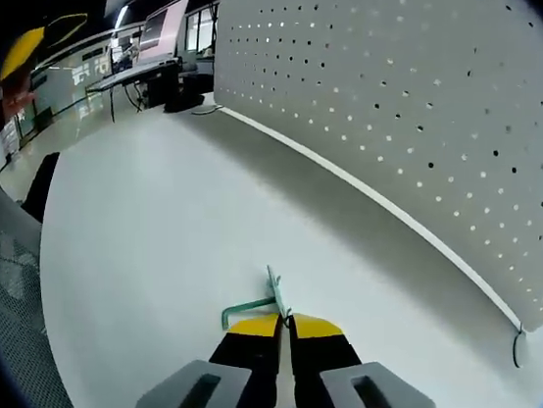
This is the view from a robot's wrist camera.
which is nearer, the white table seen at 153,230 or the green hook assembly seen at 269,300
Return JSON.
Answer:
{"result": "green hook assembly"}
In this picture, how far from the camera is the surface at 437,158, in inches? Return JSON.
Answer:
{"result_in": 5.8}
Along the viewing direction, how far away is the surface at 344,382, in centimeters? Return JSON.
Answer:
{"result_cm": 4.0}
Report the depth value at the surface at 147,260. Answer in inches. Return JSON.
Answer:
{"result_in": 5.7}
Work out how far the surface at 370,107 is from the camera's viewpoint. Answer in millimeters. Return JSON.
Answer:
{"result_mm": 180}
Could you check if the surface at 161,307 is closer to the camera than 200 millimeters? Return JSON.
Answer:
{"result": true}
